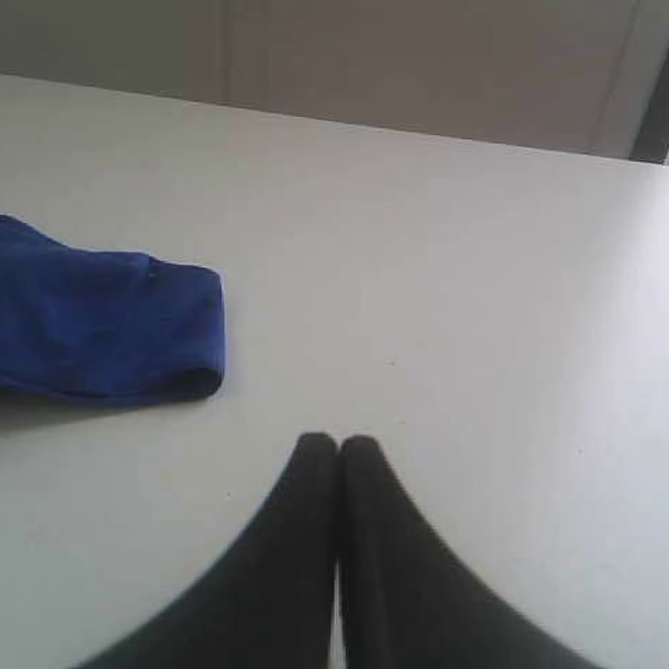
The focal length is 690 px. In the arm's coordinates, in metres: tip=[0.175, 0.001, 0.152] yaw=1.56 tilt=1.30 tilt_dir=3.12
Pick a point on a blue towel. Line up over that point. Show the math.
Blue towel: pixel (62, 328)
Spot straight below the gripper: below the picture
Gap right in the picture ≈ -0.145 m
Gap up in the picture ≈ 0.230 m
Picture right, in the arm's axes = (cos(yaw), sin(yaw)) = (cos(1.56), sin(1.56)) = (0.011, 1.000)
Picture up, in the arm's axes = (-sin(yaw), cos(yaw)) = (-1.000, 0.011)
Move = gap right × picture right + gap up × picture up = -0.145 × (0.011, 1.000) + 0.230 × (-1.000, 0.011) = (-0.232, -0.142) m
Goal = tip + move = (0.175, 0.001) + (-0.232, -0.142) = (-0.057, -0.141) m
Distance to move = √((-0.232)² + (-0.142)²) = 0.272 m
Lined up to begin with (within 0.02 m)? 0.272 ≥ 0.02, so no
